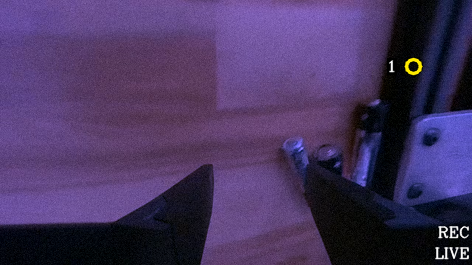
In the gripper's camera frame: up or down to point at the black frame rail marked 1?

up

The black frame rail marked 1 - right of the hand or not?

yes

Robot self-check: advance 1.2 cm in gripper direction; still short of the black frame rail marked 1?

yes

